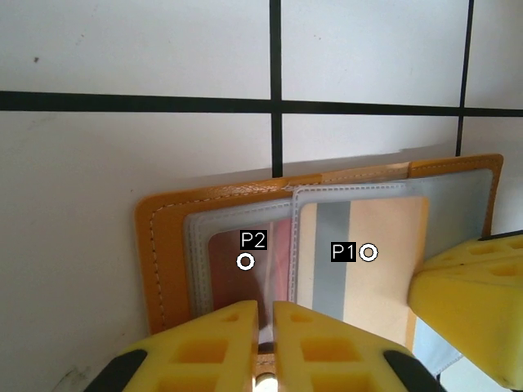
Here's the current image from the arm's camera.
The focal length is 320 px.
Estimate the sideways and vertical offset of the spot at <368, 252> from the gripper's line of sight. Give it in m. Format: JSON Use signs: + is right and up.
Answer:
{"right_m": 0.035, "up_m": 0.007}
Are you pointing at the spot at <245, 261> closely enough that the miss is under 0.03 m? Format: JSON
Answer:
{"estimate": true}
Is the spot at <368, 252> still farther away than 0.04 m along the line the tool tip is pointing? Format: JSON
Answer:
{"estimate": false}
